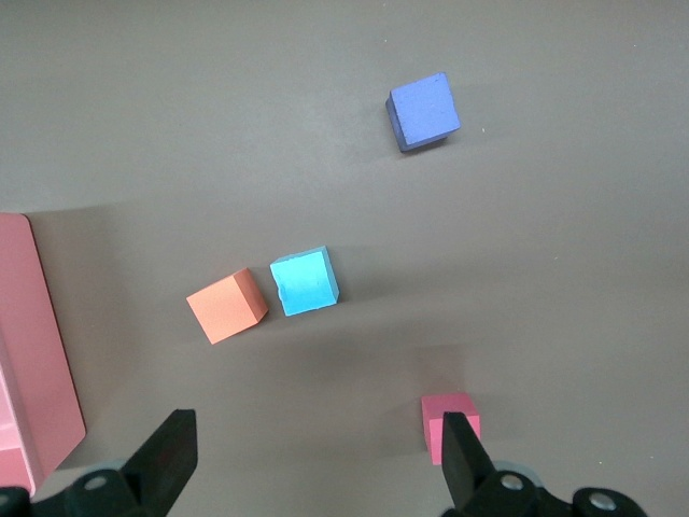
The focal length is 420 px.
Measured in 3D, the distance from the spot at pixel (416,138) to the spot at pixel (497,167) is 12.4 centimetres.
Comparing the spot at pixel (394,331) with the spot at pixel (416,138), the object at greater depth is the spot at pixel (394,331).
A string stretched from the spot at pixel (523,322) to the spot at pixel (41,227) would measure 60.9 centimetres.
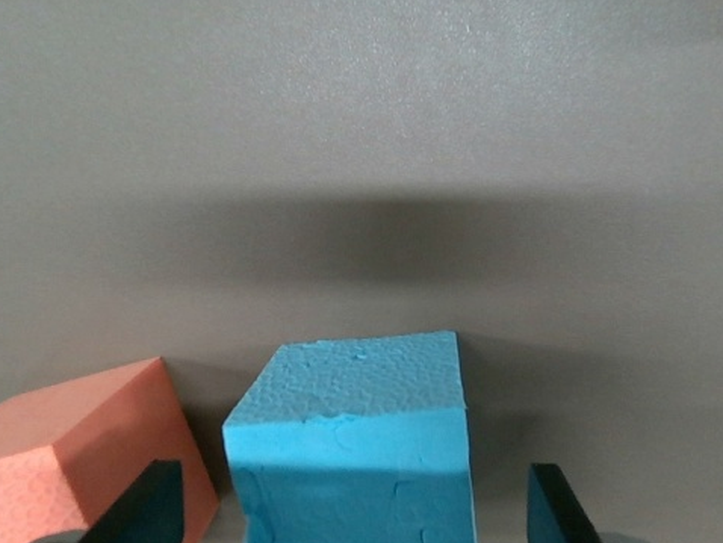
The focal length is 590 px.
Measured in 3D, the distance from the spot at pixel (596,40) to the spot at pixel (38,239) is 18.9 centimetres.
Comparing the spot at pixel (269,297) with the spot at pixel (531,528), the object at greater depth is the spot at pixel (269,297).
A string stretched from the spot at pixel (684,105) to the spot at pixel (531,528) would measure 12.8 centimetres.
